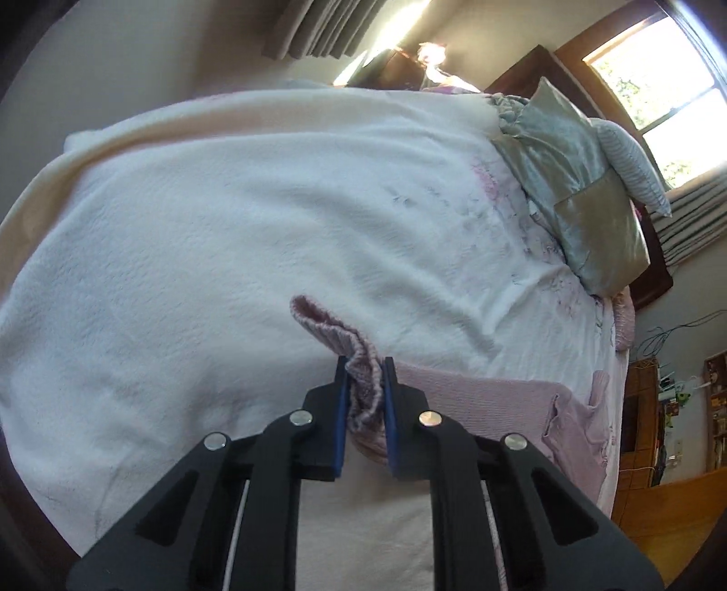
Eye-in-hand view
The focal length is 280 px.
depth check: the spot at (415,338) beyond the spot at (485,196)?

no

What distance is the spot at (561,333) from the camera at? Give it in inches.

18

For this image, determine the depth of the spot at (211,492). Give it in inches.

2

